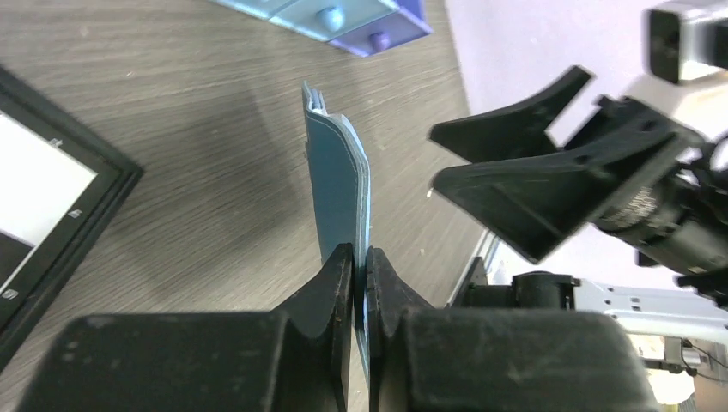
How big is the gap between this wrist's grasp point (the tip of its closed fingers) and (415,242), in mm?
315

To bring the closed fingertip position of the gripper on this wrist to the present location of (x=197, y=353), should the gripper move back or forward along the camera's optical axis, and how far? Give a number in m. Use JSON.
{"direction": "back", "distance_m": 0.118}

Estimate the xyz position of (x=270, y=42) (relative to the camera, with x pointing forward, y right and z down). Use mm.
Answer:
(285, -72, -127)

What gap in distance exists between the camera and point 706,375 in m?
0.886

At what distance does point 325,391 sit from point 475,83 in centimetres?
74.0

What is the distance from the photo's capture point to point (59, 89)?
0.168 meters

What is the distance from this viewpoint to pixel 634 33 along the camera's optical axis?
0.581 m

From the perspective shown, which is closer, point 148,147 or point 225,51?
point 148,147

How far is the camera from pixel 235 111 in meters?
0.249

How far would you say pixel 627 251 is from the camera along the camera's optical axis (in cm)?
72.3

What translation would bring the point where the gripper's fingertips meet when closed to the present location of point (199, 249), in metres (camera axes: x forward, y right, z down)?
(0.068, -0.093, 0.007)

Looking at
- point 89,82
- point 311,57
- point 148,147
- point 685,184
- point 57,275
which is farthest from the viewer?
point 311,57

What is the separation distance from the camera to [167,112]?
0.687ft

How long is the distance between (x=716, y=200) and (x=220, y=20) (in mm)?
339

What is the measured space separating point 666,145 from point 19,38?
296 millimetres

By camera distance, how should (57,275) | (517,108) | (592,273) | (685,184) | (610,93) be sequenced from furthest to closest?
(592,273)
(610,93)
(517,108)
(685,184)
(57,275)

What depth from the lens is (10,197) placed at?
0.134 m

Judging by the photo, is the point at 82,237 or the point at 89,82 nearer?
the point at 82,237

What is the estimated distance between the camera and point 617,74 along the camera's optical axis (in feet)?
2.007

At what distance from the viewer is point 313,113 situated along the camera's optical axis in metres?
0.161

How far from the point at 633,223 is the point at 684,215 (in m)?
0.033

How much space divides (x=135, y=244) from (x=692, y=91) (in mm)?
315

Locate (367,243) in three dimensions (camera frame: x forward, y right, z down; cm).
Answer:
(12.7, 0.1, 1.2)

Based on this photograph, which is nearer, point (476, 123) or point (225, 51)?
point (225, 51)

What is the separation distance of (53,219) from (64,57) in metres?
0.081

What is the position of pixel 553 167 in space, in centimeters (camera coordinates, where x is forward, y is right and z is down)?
(19.9, 10.2, -2.1)

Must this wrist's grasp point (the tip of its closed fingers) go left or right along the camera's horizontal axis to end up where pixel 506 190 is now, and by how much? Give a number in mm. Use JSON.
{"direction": "right", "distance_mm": 85}
